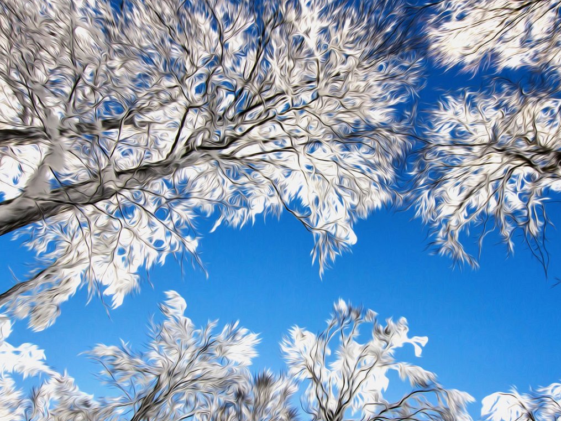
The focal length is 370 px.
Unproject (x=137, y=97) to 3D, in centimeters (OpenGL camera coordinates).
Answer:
(-191, 156, -565)

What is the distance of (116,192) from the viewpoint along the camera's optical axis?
4.79 m

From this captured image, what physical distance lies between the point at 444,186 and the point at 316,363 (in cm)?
419

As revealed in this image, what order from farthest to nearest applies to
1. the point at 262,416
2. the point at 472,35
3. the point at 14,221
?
the point at 262,416 → the point at 472,35 → the point at 14,221

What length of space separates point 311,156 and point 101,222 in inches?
142

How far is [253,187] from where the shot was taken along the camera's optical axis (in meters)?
6.20

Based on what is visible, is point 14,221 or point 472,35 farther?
point 472,35

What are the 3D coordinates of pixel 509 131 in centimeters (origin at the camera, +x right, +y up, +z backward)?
(326, 109, -475)

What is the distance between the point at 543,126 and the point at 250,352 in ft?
23.2

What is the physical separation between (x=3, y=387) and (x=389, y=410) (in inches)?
316

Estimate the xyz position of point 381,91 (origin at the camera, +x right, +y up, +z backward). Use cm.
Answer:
(162, 181, -554)

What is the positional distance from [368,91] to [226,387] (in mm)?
6421

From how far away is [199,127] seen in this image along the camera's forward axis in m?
5.38

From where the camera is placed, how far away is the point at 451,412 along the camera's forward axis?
5938mm

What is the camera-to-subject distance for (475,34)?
16.5 feet

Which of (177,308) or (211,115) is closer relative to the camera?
(211,115)

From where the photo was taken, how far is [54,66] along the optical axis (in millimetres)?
5377

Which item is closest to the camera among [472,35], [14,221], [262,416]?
[14,221]

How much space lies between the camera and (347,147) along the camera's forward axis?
584 centimetres

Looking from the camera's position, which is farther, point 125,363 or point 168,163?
point 125,363

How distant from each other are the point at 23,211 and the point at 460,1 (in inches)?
235

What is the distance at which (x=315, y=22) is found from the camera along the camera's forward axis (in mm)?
5348

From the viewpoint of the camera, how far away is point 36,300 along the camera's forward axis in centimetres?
707
